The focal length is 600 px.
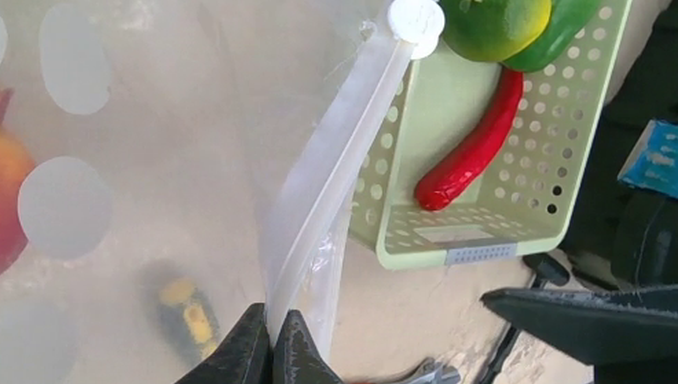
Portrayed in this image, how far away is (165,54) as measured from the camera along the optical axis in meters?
0.307

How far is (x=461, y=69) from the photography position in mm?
464

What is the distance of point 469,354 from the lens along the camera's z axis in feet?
1.964

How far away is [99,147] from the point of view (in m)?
0.298

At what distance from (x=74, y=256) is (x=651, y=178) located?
469mm

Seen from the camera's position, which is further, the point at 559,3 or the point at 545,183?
the point at 545,183

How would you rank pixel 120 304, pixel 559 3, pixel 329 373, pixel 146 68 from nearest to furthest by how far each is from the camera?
pixel 329 373
pixel 146 68
pixel 120 304
pixel 559 3

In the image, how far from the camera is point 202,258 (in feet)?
1.134

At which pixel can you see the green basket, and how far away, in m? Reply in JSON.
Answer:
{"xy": [432, 245], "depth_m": 0.390}

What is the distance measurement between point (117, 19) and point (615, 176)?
1.515ft

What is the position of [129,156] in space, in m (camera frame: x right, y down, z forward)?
(-0.111, -0.019, 0.309)

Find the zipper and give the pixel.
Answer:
[340,153]

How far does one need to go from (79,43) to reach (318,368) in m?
0.240

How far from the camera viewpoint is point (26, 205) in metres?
0.280

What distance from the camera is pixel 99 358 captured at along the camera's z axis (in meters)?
0.325

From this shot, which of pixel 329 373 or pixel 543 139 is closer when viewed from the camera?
pixel 329 373

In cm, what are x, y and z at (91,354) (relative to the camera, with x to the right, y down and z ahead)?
(-13.9, 9.1, 32.1)

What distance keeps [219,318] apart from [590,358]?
0.701 ft

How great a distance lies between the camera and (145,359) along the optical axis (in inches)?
13.48
